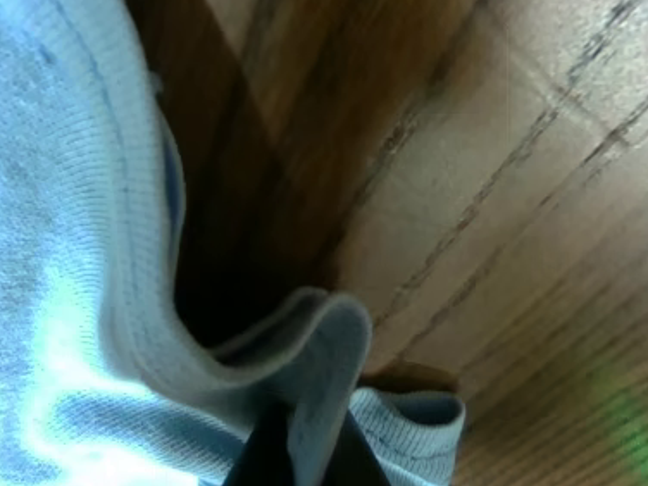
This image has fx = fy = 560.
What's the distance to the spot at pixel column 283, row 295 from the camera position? The camera is 80 millimeters from the spot at pixel column 283, row 295.
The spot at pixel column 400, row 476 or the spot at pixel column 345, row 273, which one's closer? The spot at pixel column 345, row 273 is the nearer one.
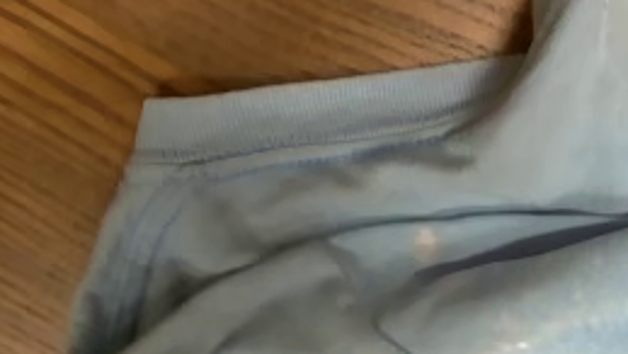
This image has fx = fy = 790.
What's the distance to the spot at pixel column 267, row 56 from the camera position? The camera is 221 millimeters from the spot at pixel column 267, row 56.
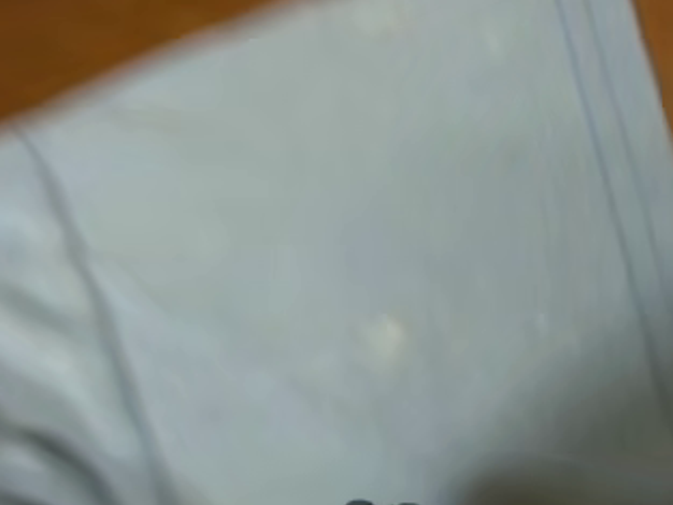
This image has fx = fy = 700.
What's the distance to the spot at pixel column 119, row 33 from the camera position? The camera is 236 millimeters from the spot at pixel column 119, row 33.
